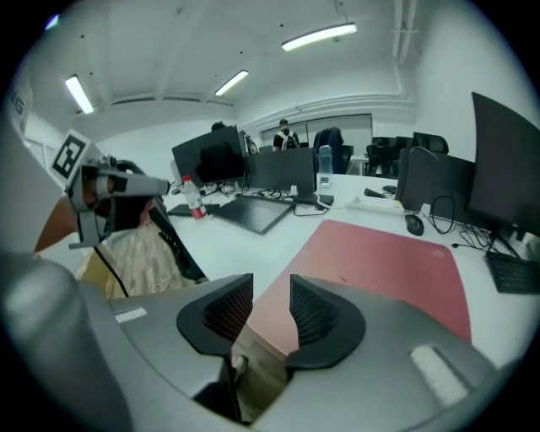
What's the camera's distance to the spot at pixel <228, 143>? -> 72 cm
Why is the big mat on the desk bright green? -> The mat on the desk is actually pinkish red, not green.
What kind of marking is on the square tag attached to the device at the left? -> A black-and-white square marker pattern
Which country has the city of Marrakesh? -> Morocco
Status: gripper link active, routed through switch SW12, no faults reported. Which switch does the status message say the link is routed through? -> SW12
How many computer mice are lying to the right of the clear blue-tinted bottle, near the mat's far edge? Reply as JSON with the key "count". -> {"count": 1}
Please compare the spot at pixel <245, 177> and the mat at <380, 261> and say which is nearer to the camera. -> The mat at <380, 261>
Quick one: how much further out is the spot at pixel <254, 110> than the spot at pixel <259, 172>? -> 270 cm
